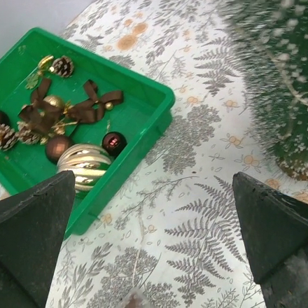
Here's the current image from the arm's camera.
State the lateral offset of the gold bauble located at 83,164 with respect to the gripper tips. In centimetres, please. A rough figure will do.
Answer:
Should be 9 centimeters to the left.
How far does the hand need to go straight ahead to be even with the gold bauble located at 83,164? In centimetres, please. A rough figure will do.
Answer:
I'd say 12 centimeters.
